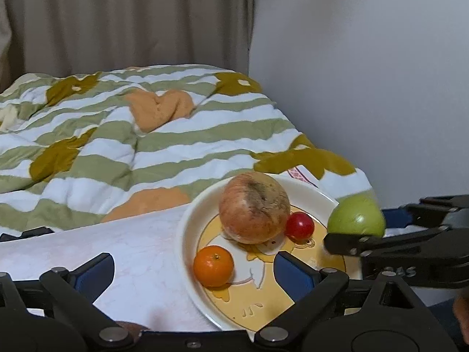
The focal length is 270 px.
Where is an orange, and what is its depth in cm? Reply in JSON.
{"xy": [213, 266], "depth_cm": 22.9}
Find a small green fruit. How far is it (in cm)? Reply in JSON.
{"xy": [357, 215], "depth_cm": 19.7}
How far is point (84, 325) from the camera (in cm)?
6.4
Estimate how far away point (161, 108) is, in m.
0.80
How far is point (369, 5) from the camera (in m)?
0.49
